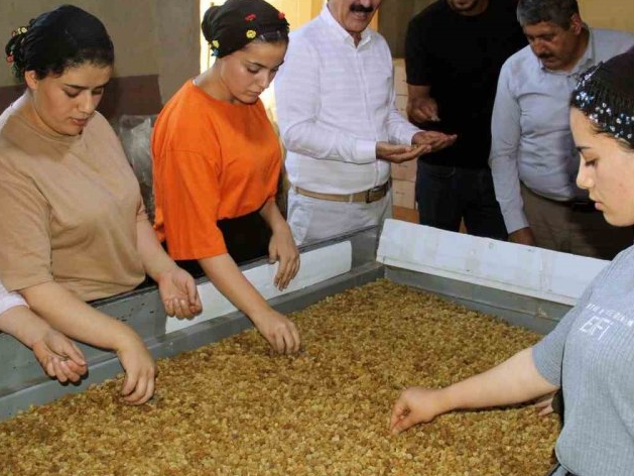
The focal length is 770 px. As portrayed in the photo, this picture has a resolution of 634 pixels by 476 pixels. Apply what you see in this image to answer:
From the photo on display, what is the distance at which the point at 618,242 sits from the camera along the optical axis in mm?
2918

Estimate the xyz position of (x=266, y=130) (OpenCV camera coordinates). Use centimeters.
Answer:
(-14, -31, 220)

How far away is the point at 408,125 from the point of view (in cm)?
285

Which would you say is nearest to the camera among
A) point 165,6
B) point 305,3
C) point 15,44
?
point 15,44

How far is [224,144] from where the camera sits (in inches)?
79.4

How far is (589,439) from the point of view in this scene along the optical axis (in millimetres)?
1146

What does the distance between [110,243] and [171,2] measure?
3299mm

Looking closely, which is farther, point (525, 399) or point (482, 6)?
point (482, 6)

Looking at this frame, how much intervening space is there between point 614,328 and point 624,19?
4943 mm

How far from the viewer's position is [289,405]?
176 cm

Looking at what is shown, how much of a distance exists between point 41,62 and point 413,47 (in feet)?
7.12

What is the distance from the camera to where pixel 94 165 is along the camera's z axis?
179 cm

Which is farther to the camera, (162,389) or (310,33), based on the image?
(310,33)

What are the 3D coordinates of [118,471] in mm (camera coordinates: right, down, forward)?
(-382, 449, 1509)

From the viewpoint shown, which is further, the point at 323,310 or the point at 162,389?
the point at 323,310

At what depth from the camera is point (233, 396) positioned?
1783mm

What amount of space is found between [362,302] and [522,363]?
0.96 m

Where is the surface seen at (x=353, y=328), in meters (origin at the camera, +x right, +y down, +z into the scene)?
(0.10, 0.25, 2.16)

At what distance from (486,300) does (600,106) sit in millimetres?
1387

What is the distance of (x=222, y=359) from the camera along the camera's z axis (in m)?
1.95

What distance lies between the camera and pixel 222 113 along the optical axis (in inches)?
79.8

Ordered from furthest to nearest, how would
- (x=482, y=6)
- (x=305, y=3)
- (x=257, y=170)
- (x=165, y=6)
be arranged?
(x=305, y=3)
(x=165, y=6)
(x=482, y=6)
(x=257, y=170)

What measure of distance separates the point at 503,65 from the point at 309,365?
170cm
